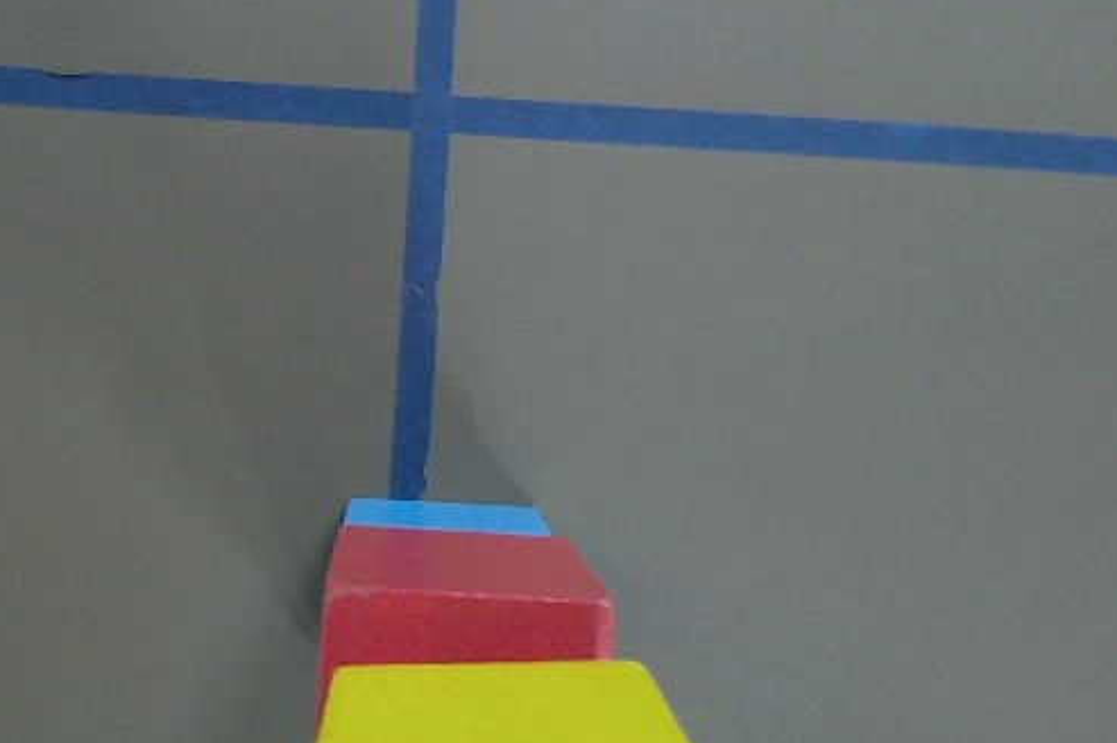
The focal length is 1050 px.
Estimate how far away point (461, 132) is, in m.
0.28
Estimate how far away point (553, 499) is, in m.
0.28
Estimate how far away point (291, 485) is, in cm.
27.9
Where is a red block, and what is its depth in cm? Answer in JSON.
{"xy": [415, 594], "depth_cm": 18.5}
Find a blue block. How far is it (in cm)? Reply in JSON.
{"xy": [402, 508], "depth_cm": 27.1}
